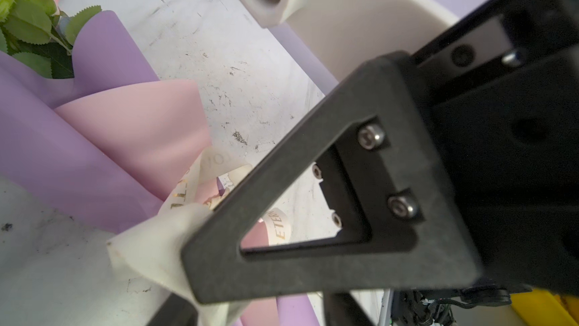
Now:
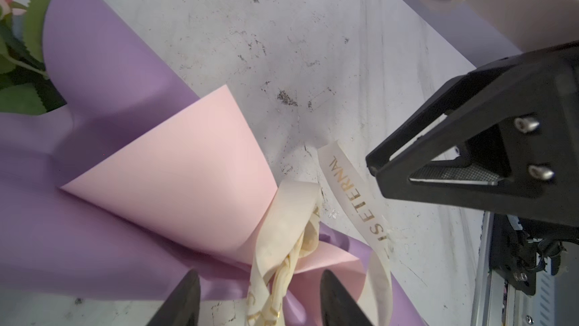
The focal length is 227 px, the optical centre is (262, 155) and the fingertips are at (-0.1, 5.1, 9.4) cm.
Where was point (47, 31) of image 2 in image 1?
[83, 30]
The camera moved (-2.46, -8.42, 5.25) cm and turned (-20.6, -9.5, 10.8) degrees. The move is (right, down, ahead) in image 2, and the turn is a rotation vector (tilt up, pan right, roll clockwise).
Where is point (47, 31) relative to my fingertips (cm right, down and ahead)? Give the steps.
Match in image 1: (83, 30)
Lens distortion: small, but non-square pixels can throw off triangulation
Depth by eye ~ 14.5 cm
Right of the camera ~ -13.8 cm
Down from the camera ~ -7.4 cm
Offset = (right, down, depth) - fingertips = (-13.8, -7.4, 14.5) - (-0.1, 5.1, 9.4) = (-13.7, -12.5, 5.1) cm
Would the fingertips close on that exact spot? no
